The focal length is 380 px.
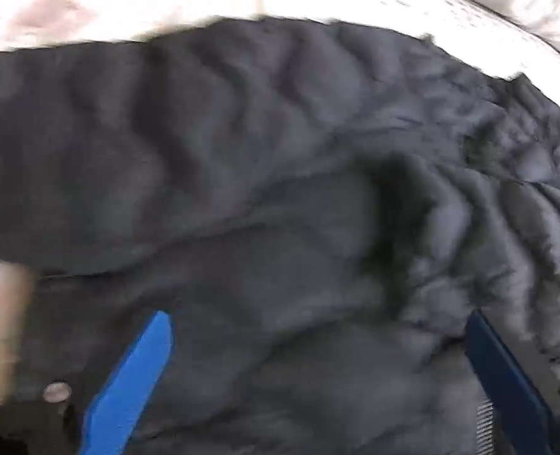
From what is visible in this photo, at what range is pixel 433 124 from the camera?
1.036ft

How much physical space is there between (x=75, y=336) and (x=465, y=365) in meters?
0.23

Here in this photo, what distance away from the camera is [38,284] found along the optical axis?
0.630ft

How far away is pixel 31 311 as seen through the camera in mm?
183

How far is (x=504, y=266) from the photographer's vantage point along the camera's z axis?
0.827ft

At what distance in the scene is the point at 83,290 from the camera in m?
0.20

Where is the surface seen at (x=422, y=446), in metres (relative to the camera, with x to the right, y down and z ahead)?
(0.076, 0.125, 0.179)

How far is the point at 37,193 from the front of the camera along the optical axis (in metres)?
0.20

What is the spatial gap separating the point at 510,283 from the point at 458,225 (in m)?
0.06

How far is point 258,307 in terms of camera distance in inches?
8.25

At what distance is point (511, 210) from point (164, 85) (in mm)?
302

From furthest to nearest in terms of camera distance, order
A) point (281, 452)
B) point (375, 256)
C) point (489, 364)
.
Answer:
point (375, 256)
point (281, 452)
point (489, 364)

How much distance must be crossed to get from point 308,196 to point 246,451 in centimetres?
16.4

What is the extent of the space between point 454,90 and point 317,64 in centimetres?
14.5

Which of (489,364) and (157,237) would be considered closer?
(489,364)

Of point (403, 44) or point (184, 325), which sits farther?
point (403, 44)

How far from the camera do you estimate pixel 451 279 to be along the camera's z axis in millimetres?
240

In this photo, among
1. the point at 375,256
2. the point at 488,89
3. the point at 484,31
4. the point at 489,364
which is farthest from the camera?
the point at 484,31

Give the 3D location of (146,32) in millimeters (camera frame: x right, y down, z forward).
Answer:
(-128, -178, 306)

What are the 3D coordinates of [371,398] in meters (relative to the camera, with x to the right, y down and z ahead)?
(0.048, 0.094, 0.191)

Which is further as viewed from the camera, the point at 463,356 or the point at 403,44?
the point at 403,44

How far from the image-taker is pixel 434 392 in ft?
0.65

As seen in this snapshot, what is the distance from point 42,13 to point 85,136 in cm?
20.9
